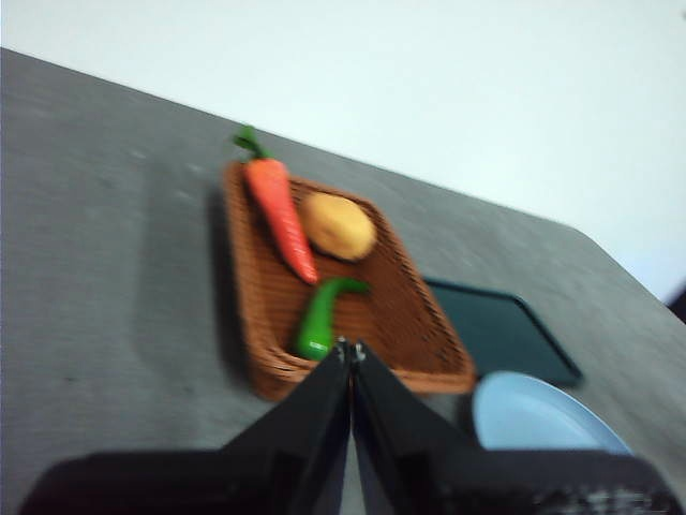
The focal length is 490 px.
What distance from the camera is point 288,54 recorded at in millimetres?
724

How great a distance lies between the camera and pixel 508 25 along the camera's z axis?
78.7 centimetres

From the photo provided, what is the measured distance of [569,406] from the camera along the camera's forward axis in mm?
510

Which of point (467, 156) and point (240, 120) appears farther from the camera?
point (467, 156)

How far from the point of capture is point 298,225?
1.576 ft

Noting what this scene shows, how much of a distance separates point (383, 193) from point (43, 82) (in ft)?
1.589

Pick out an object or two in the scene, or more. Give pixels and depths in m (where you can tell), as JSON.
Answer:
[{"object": "pepper", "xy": [319, 318], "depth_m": 0.397}, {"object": "basket", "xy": [269, 323]}, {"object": "carrot", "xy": [281, 218], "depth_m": 0.474}, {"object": "dark tray", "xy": [504, 334], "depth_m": 0.599}]

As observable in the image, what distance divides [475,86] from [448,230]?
25.8 centimetres

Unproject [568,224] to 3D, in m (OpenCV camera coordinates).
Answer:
(0.504, -0.077, 1.132)

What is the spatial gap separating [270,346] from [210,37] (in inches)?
21.05

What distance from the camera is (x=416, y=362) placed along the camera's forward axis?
1.394 ft

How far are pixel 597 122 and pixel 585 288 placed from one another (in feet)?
1.100

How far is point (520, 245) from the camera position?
0.899 metres

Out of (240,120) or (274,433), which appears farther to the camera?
(240,120)

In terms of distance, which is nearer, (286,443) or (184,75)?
(286,443)

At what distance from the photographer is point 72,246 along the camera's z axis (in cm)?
39.6

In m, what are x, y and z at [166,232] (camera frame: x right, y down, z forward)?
(-0.175, -0.025, 0.464)

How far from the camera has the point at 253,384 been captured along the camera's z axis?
36.2 cm
